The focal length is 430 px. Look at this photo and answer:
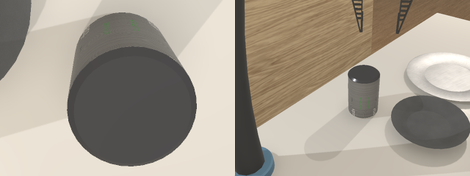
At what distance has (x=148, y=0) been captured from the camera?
12.94 inches

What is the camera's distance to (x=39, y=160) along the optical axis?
0.37 metres

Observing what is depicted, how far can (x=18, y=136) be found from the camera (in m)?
0.36

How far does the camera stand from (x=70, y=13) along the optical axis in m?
0.33

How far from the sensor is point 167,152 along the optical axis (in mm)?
250
